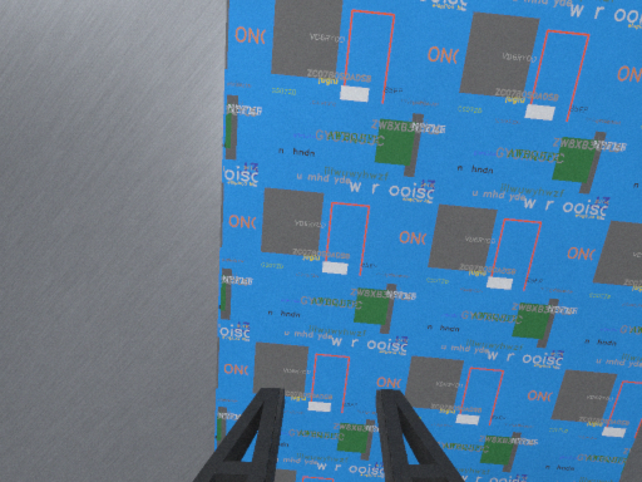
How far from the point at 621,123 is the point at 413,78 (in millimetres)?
66

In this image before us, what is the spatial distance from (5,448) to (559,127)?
0.254m

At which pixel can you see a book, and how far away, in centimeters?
(434, 231), 15.6 centimeters

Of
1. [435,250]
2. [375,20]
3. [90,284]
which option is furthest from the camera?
[90,284]

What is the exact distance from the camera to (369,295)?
0.164 m

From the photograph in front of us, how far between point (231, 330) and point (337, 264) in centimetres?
4.6

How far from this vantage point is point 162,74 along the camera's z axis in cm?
15.5

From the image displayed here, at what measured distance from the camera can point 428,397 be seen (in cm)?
17.7

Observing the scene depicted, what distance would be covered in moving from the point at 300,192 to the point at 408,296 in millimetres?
53

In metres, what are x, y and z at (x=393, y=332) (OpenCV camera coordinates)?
(0.026, 0.033, 0.169)

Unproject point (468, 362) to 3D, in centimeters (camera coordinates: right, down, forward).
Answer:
(5.4, 4.5, 17.2)

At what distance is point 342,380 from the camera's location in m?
0.175

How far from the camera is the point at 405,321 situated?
167mm

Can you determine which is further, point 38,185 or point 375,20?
point 38,185

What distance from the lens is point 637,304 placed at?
164 mm

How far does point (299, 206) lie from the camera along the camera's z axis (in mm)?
154

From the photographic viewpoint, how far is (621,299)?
0.163 m

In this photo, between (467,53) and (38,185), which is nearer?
(467,53)
